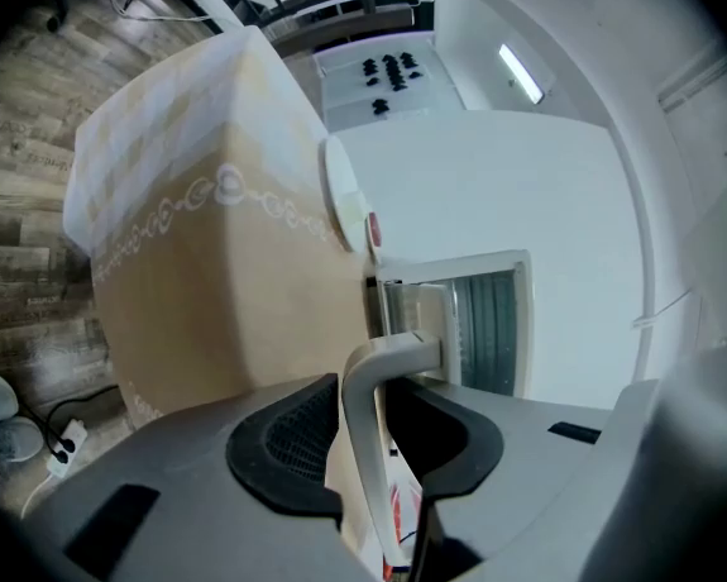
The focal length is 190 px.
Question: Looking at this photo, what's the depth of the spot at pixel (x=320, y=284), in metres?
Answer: 0.145

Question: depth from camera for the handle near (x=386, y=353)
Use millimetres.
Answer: 81

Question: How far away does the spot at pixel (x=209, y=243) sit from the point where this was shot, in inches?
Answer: 2.4

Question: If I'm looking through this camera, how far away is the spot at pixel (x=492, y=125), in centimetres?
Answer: 50.9

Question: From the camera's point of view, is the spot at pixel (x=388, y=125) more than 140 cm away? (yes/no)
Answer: no

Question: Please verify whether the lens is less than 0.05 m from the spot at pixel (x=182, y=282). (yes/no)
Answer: no

